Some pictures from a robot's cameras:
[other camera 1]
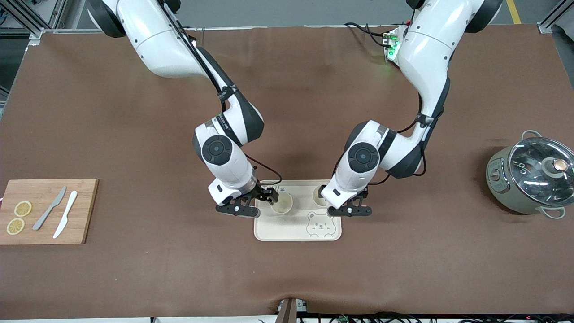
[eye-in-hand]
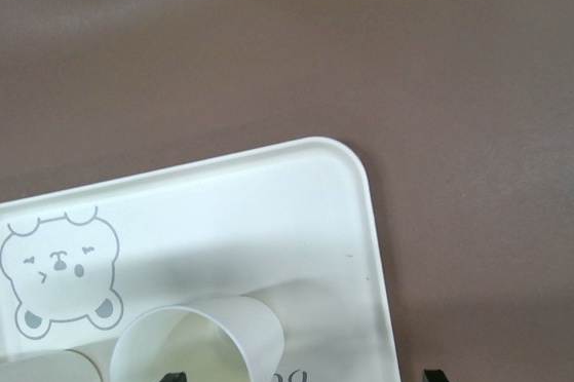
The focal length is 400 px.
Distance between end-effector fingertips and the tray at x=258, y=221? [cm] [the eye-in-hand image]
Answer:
12.8
